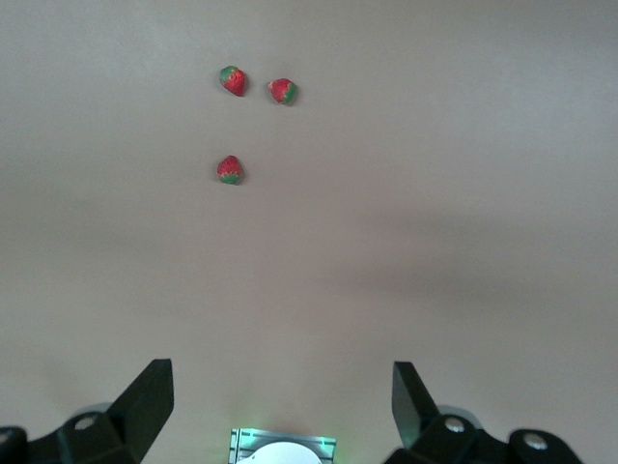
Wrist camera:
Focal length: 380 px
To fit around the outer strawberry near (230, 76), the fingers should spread 3 centimeters.
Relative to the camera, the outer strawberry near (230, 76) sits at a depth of 48 centimeters.
